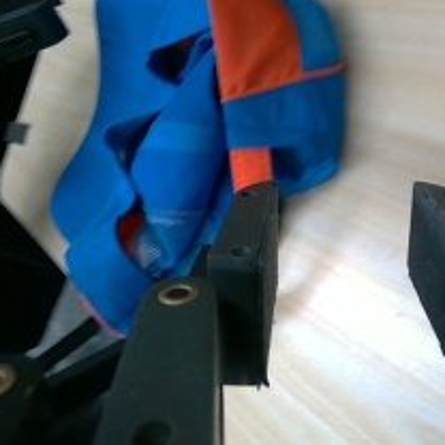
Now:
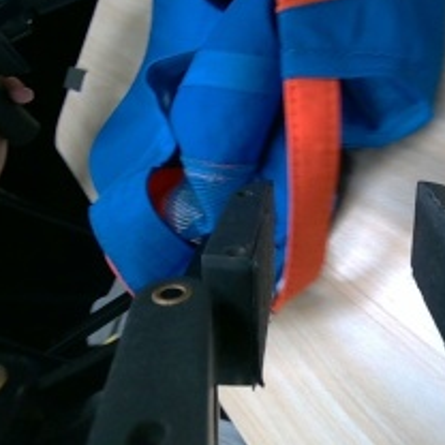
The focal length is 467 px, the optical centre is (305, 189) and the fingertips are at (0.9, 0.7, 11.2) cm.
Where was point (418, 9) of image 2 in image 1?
[321, 96]
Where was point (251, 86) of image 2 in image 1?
[201, 149]
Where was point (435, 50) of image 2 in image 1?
[336, 123]
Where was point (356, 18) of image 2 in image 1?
[278, 105]
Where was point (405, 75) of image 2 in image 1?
[315, 143]
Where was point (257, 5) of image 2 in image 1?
[202, 87]
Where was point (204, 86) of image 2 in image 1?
[162, 149]
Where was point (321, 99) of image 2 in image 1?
[258, 162]
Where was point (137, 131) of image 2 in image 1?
[95, 183]
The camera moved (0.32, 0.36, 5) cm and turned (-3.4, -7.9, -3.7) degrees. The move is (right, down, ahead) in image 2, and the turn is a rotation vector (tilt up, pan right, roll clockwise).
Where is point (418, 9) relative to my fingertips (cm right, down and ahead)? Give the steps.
Same point in image 1: (321, 96)
Lens distortion: small
Corrected for the turn = (321, 96) rotated by (3.4, 7.9, 3.7) degrees = (394, 68)
Disparity in y = 68 - 9 = 59 px
Pixels from centre = 68 - 189 = -121 px
Depth = (focal length * move down - pixels from centre * move ahead) / disparity = (467 * 0.36 - (-121) * 5) / 59 = (168.12 - (-605)) / 59 = 773.12 / 59 = 13.1 cm
Right of the camera = (x - centre x) * depth / focal length = (418 - 305) * 13.1 / 467 = 3.2 cm
Down from the camera = (y - centre y) * depth / focal length = (9 - 189) * 13.1 / 467 = -5.0 cm
Offset = (right, down, depth) - fingertips = (3.2, -5.0, 13.1) - (0.9, 0.7, 11.2) = (2.3, -5.7, 1.9) cm
If I closed now, would that point be between the fingertips? no
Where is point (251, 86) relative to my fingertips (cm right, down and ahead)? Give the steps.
Same point in image 1: (201, 149)
Lens distortion: small
Corrected for the turn = (201, 149) rotated by (3.4, 7.9, 3.7) degrees = (270, 117)
Disparity in y = 117 - 86 = 31 px
Pixels from centre = 117 - 189 = -72 px
Depth = (focal length * move down - pixels from centre * move ahead) / disparity = (467 * 0.36 - (-72) * 5) / 31 = (168.12 - (-360)) / 31 = 528.12 / 31 = 17.0 cm
Right of the camera = (x - centre x) * depth / focal length = (251 - 305) * 17.0 / 467 = -2.0 cm
Down from the camera = (y - centre y) * depth / focal length = (86 - 189) * 17.0 / 467 = -3.7 cm
Offset = (right, down, depth) - fingertips = (-2.0, -3.7, 17.0) - (0.9, 0.7, 11.2) = (-2.9, -4.4, 5.8) cm
If I closed now, would that point be between the fingertips? no
